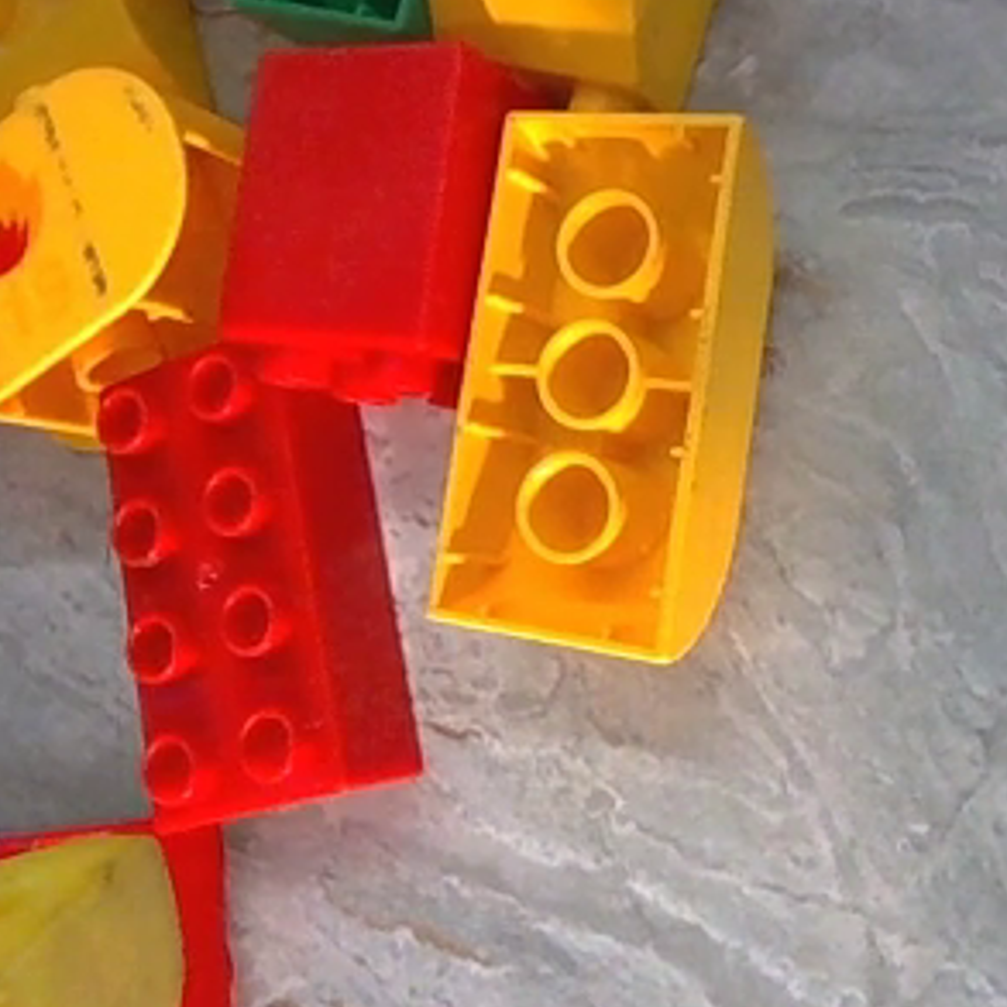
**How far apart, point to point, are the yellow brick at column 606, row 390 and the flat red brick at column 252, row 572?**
0.056 metres

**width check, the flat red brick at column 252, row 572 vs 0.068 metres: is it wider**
no

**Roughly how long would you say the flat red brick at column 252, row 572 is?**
0.061 metres

